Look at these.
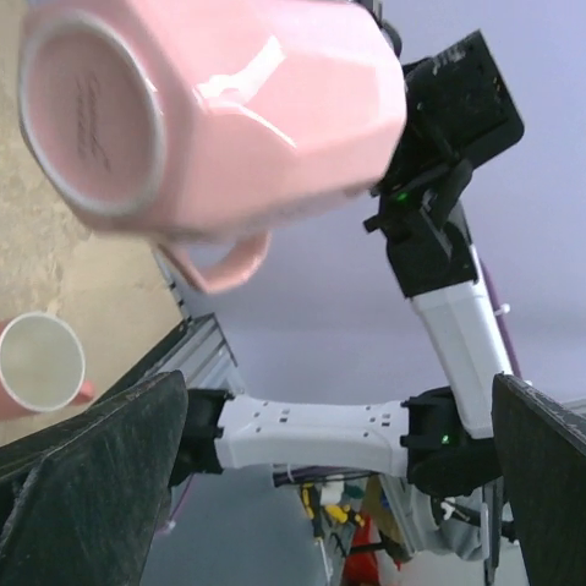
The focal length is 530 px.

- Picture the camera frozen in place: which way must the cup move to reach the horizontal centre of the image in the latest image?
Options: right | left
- right
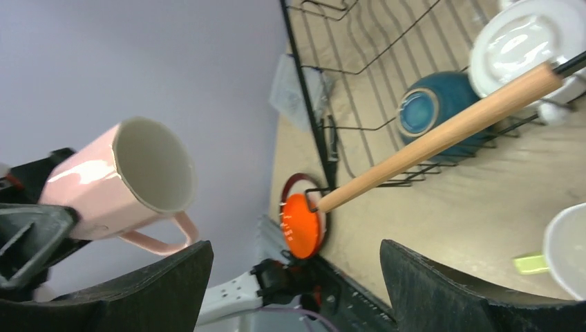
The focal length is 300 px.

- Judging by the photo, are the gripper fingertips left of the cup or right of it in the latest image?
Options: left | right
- left
